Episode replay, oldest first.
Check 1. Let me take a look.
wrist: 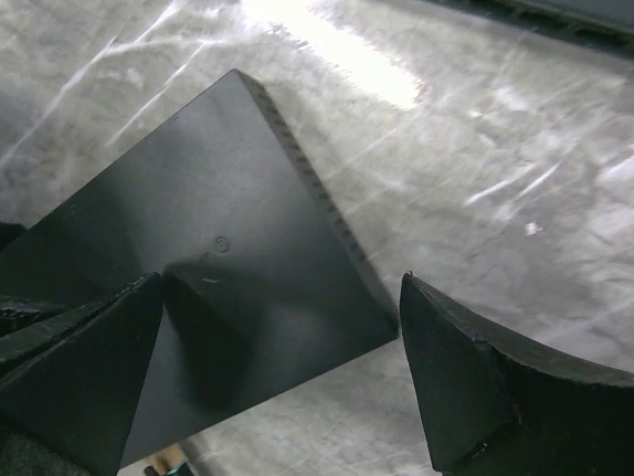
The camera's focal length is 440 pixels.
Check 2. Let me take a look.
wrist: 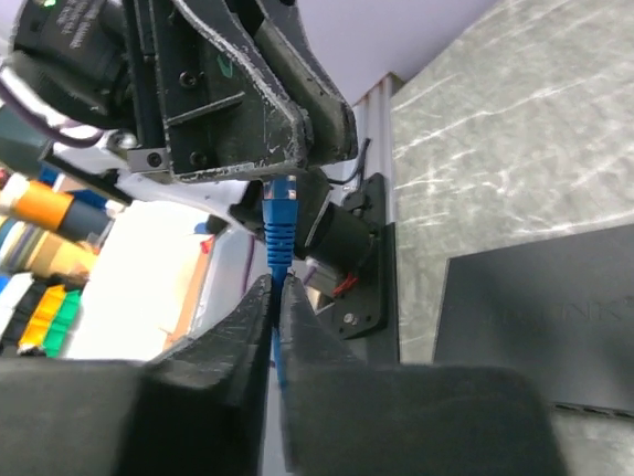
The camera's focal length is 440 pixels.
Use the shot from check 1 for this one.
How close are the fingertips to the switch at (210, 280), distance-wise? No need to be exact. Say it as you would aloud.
two centimetres
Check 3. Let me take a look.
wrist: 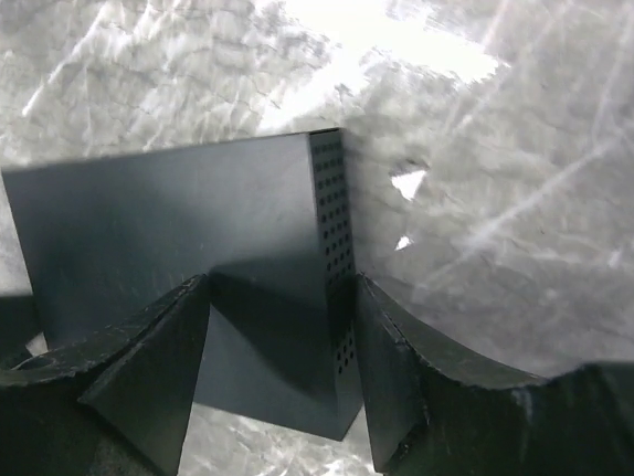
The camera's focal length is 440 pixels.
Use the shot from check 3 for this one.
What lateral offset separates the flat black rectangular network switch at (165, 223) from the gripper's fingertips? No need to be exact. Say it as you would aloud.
four centimetres left
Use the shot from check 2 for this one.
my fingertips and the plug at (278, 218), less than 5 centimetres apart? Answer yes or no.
yes
